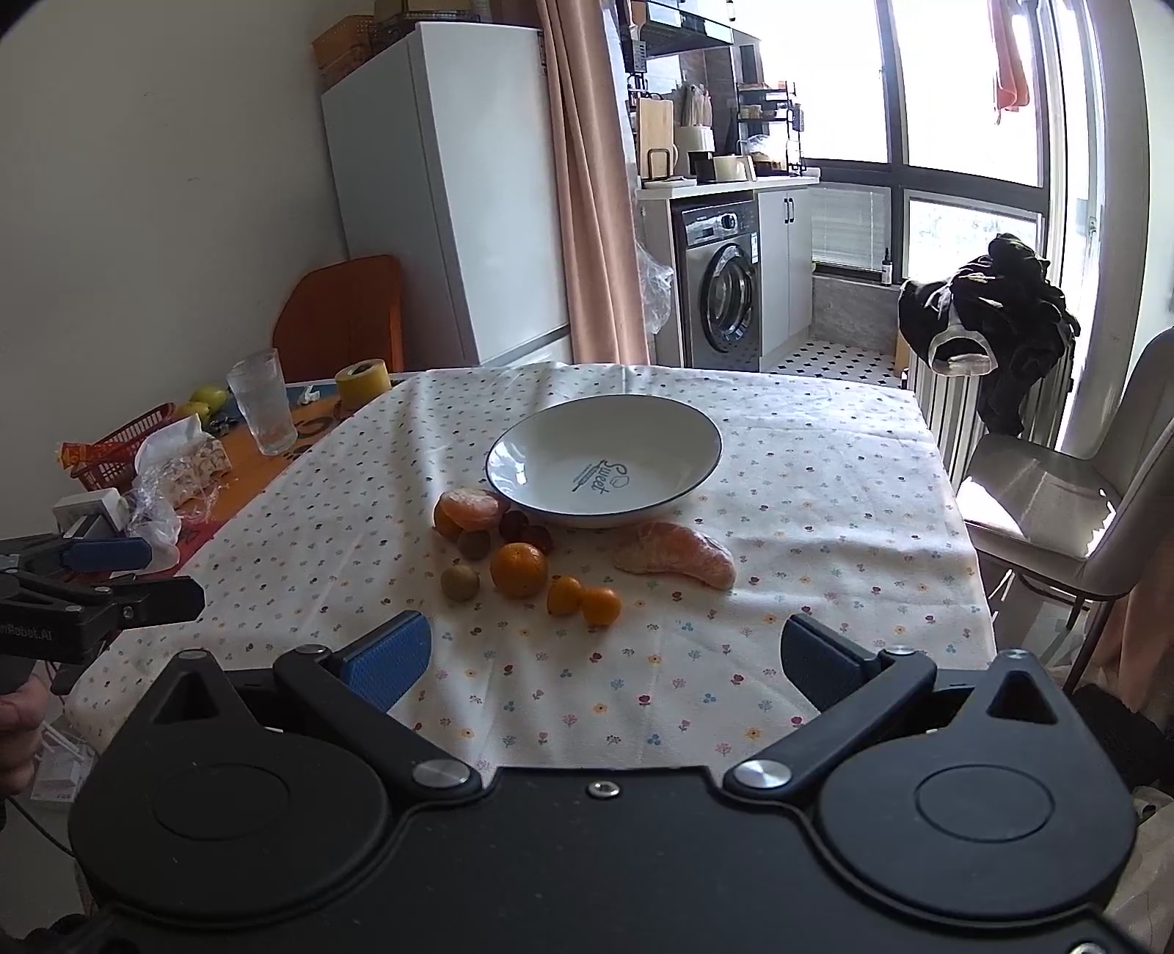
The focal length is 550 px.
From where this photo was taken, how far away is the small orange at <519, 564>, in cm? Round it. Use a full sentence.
The small orange at <519, 564> lies at roughly 37 centimetres from the camera.

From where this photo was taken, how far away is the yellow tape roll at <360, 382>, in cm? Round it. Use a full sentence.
The yellow tape roll at <360, 382> lies at roughly 73 centimetres from the camera.

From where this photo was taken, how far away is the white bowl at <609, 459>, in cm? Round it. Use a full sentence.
The white bowl at <609, 459> lies at roughly 52 centimetres from the camera.

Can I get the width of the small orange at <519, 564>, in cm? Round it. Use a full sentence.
To fit around the small orange at <519, 564>, the fingers should spread 4 centimetres.

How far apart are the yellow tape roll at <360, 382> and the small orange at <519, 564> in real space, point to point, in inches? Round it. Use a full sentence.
The estimated distance from the small orange at <519, 564> to the yellow tape roll at <360, 382> is 20 inches.

